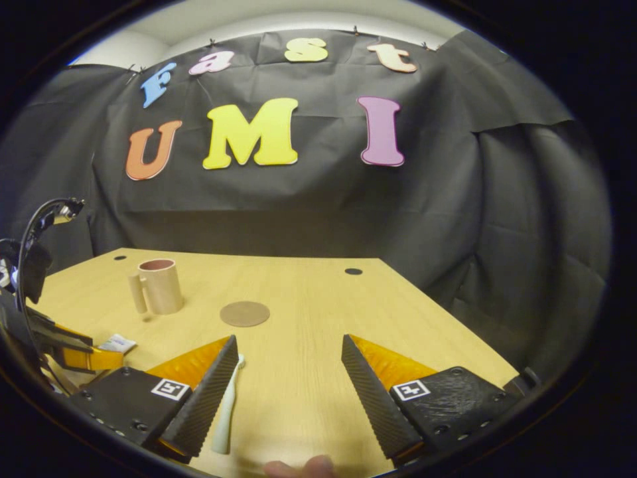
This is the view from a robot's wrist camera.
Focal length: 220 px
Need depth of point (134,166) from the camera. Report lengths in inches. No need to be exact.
25 in.
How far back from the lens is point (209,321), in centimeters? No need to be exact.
32 cm.
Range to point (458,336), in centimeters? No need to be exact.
28 cm.
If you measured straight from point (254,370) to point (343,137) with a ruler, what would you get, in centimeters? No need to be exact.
73 cm.
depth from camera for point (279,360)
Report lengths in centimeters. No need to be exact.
25 cm.
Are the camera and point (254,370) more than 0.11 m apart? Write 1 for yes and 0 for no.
1
